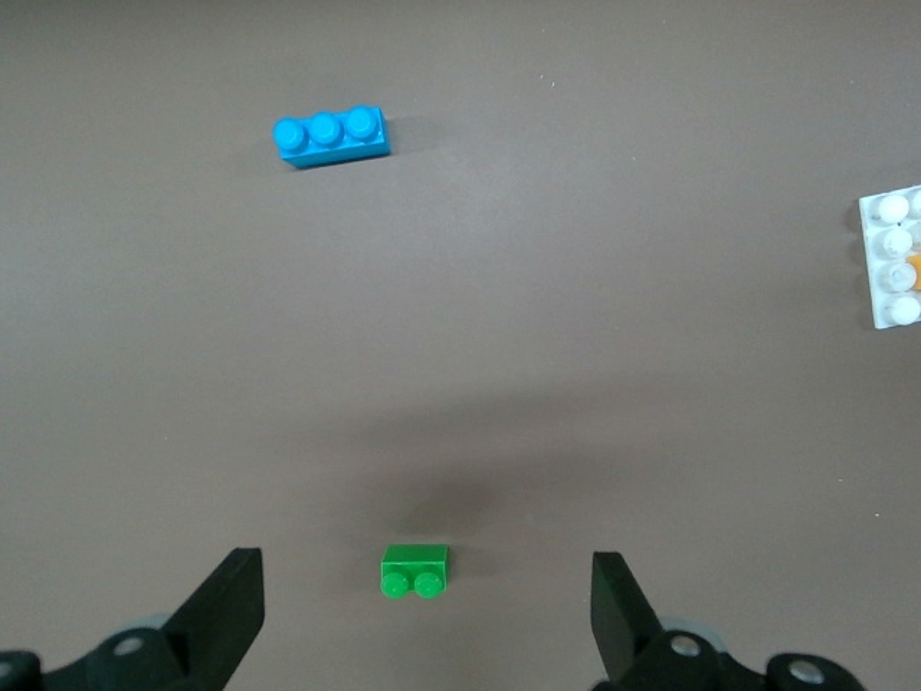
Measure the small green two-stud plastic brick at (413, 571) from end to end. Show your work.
True size: about 6.2 cm
Opposite edges: (382, 571), (446, 571)
Size in the image = 446 - 382 = 64 px
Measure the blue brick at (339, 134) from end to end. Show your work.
True size: about 9.4 cm
Opposite edges: (278, 145), (386, 127)
Size in the image = sqrt((386 - 278)^2 + (145 - 127)^2) = 109 px
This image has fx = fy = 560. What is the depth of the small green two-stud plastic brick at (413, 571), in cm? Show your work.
Distance = focal length * true size / size in the image = 560 * 6.2 / 64 = 54.2 cm
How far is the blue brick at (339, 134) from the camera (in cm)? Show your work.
Distance = focal length * true size / size in the image = 560 * 9.4 / 109 = 48.3 cm
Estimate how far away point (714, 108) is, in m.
0.515
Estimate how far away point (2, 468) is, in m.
0.569
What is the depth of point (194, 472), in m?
0.566
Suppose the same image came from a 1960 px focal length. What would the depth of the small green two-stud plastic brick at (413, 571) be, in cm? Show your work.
Distance = focal length * true size / size in the image = 1960 * 6.2 / 64 = 189.9 cm
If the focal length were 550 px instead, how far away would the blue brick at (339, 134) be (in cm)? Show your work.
Distance = focal length * true size / size in the image = 550 * 9.4 / 109 = 47.4 cm
